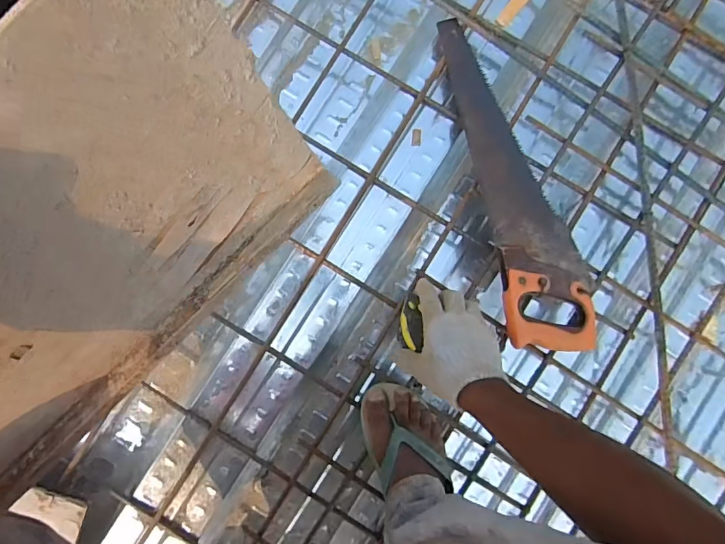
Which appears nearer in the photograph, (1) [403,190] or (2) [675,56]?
(1) [403,190]

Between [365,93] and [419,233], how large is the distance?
0.832 ft

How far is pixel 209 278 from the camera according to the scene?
0.476m

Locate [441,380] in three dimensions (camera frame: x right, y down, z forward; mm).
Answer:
(88, 125, 550)

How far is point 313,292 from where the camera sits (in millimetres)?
680

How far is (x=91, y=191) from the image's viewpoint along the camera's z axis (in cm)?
32.1

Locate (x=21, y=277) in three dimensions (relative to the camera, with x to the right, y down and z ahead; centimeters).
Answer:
(-26.9, 0.4, 32.7)

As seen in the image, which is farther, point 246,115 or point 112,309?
point 112,309

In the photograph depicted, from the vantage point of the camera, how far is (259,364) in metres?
0.672

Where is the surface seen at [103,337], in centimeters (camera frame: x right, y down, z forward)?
(-26.5, 6.6, 43.7)

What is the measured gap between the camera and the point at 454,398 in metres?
0.531

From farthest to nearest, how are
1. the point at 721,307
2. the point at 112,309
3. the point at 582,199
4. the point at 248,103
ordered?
the point at 721,307, the point at 582,199, the point at 112,309, the point at 248,103

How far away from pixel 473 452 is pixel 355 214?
1.316 ft

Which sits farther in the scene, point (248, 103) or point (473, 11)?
point (473, 11)

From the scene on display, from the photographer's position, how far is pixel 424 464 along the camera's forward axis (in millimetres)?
619

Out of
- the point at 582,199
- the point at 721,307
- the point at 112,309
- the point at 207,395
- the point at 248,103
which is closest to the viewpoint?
the point at 248,103

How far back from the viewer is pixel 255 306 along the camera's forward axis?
0.685m

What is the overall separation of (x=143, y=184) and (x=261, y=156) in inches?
4.41

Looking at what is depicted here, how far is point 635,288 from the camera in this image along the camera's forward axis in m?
0.798

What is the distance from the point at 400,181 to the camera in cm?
70.0

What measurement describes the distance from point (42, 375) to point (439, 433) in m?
0.504

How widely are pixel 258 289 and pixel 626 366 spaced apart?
60.1cm

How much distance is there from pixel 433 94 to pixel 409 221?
0.670 feet
